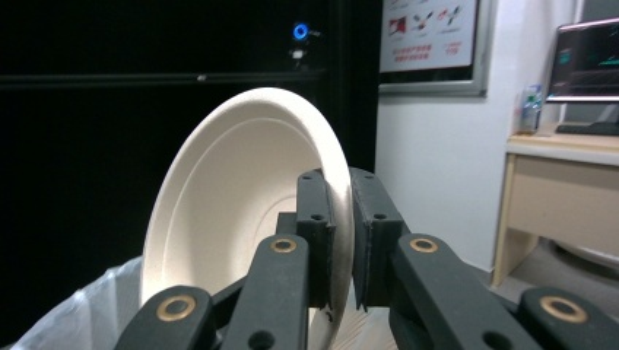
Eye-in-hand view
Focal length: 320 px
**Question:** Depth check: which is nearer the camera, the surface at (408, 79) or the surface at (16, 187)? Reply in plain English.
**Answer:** The surface at (16, 187) sits closer.

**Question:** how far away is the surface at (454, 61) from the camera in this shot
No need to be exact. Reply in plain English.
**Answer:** 1.4m, roughly.

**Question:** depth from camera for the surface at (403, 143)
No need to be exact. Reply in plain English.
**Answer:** Looks like 1.8m.

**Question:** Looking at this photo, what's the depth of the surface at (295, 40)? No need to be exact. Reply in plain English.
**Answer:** Roughly 1.5m from the viewpoint.

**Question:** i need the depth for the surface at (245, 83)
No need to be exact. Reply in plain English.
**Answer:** The depth is 1.4m.

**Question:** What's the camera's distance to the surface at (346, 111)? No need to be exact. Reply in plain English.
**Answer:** It's roughly 1.6m from the lens.

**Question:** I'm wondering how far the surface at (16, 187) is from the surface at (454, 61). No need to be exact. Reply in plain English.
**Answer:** About 1.7m.

